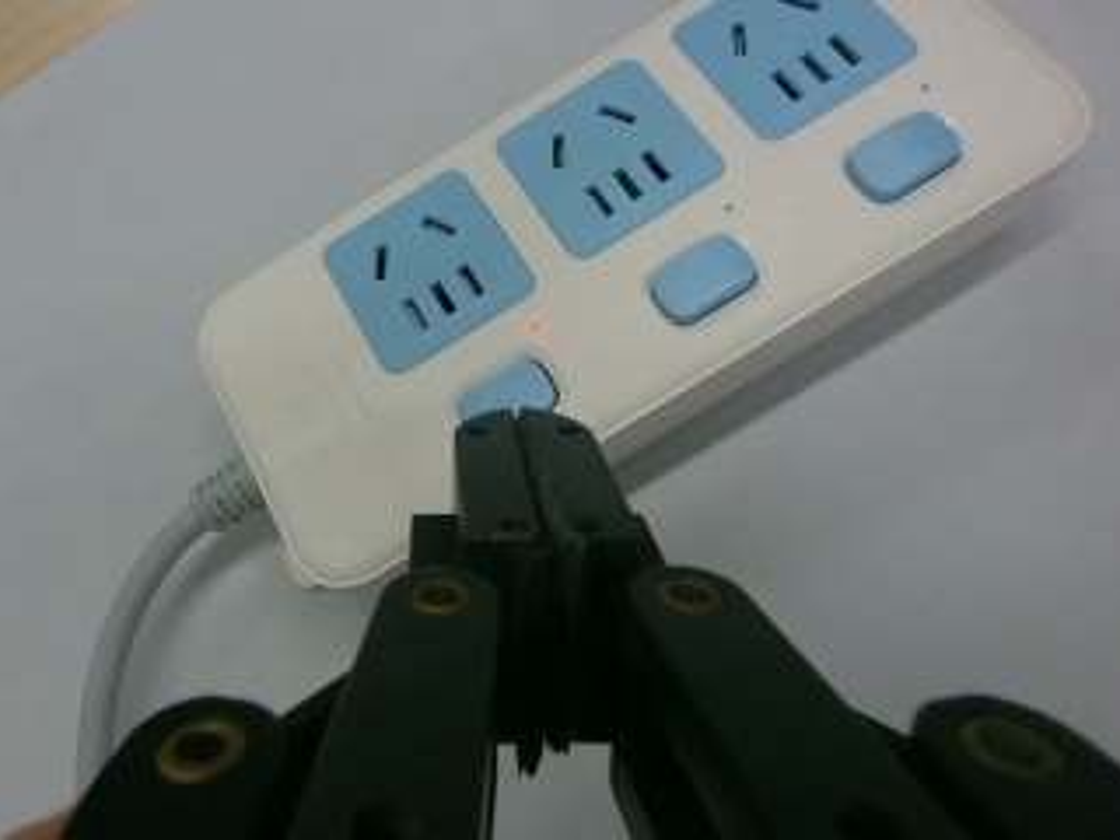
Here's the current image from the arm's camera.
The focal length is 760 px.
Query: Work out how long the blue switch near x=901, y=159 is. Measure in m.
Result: approx. 0.019 m
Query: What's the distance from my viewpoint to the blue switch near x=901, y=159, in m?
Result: approx. 0.134 m
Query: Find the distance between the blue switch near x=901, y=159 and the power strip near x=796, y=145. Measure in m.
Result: approx. 0.018 m
